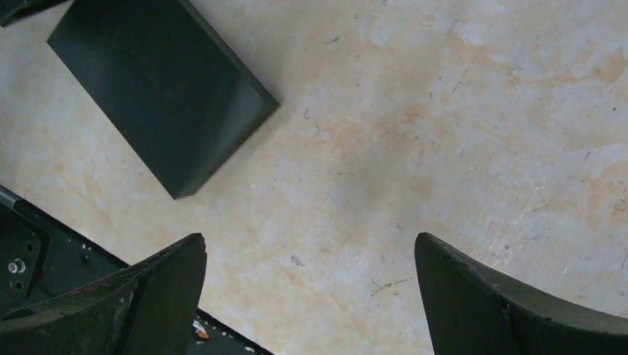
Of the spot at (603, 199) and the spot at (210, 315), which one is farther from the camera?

The spot at (210, 315).

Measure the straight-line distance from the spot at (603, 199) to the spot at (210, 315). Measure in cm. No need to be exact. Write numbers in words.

Twenty-nine centimetres.

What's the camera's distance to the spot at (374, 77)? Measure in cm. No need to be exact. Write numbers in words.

Twenty-five centimetres.

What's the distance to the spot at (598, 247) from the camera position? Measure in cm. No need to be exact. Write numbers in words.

Twenty-three centimetres.

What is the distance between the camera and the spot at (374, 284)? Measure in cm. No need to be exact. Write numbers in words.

Twenty-seven centimetres.

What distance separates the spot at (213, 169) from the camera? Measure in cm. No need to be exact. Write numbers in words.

Twenty-eight centimetres.

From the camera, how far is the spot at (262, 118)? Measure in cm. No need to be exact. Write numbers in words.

Twenty-six centimetres.

